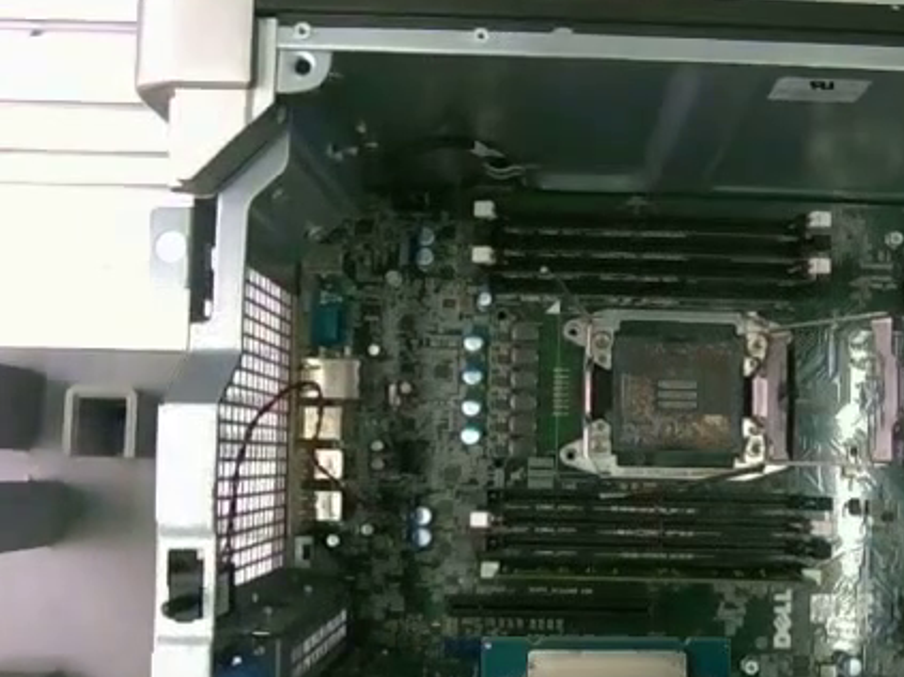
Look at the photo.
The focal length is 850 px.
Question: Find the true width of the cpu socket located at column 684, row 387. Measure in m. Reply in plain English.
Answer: The estimated width of the cpu socket located at column 684, row 387 is 0.090 m.

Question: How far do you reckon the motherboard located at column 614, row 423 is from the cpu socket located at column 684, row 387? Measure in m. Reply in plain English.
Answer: In the real scene, the motherboard located at column 614, row 423 and the cpu socket located at column 684, row 387 are separated by 0.036 m, point to point.

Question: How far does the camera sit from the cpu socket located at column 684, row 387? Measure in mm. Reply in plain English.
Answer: Looking through the camera, the cpu socket located at column 684, row 387 is about 383 mm away.

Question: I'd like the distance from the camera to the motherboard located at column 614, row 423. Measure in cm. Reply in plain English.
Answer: The z-distance from the camera to the motherboard located at column 614, row 423 is 38.1 cm.

